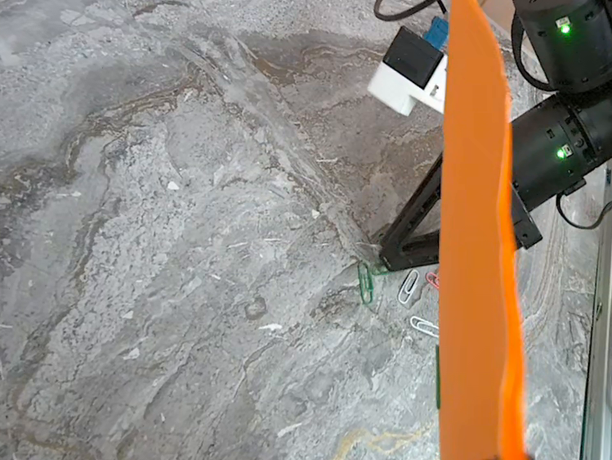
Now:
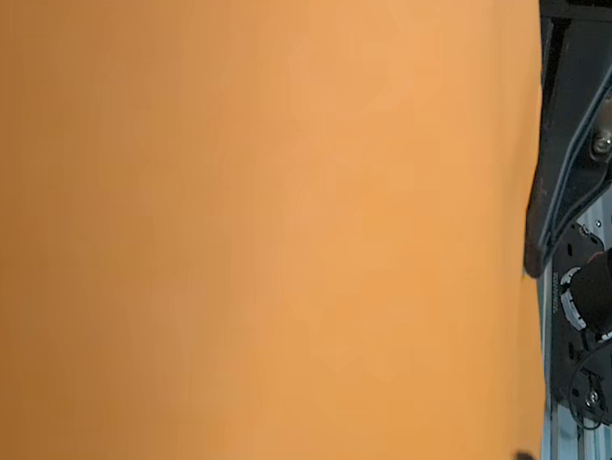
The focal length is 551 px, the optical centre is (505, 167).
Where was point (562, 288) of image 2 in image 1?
out of view
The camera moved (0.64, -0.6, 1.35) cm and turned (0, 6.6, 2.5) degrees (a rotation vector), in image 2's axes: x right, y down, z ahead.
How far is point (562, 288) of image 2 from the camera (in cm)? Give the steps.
In image 1: out of view, so can't triangulate
Depth ~ 51.0 cm
